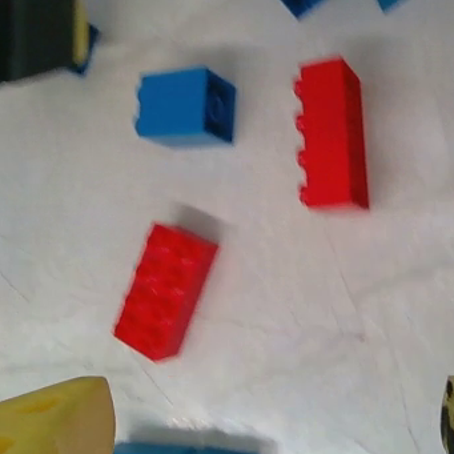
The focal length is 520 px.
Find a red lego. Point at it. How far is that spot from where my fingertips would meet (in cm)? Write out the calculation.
Where the fingertips would meet: pixel (276, 404), depth ≈ 9.3 cm
Red lego: pixel (175, 264), depth ≈ 25.8 cm
Forward = object depth − fingertip depth = 25.8 − 9.3 = 16.5 cm
Right of the fingertips ≈ -4.7 cm
Down from the fingertips ≈ -0.7 cm
Total distance = √(forward² + right² + down²) = √(16.5² + (-4.7)² + (-0.7)²) = 17.2 cm
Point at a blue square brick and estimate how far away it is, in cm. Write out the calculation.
Position in the image: (187, 105)
Edge pixels: (140, 107), (234, 107)
Size in pixels = 234 − 140 = 94 px
Actual size ≈ 4.8 cm
Depth = focal length × actual size / size in pixels = 520 × 4.8 / 94 = 26.6 cm
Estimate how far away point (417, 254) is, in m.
0.230
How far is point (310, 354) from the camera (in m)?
0.245
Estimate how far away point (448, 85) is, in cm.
23.1
